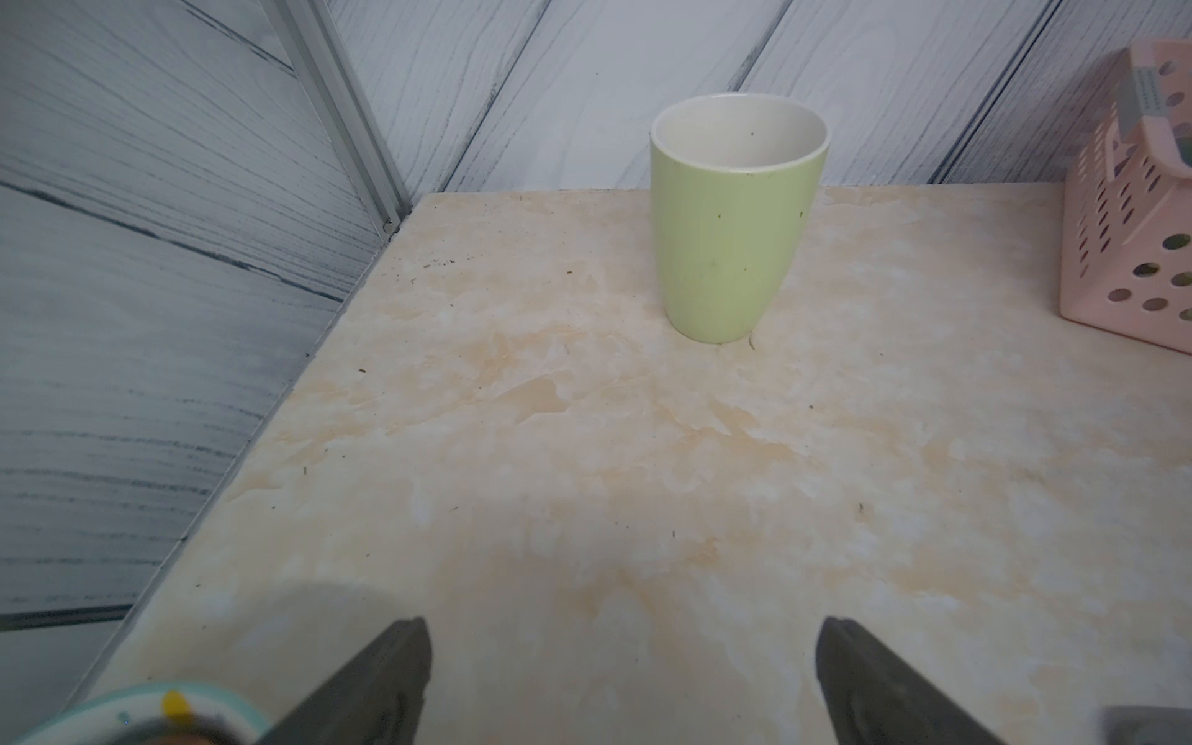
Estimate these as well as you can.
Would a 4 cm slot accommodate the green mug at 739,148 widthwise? no
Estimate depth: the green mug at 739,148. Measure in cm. The green mug at 739,148 sits about 21.6 cm away.
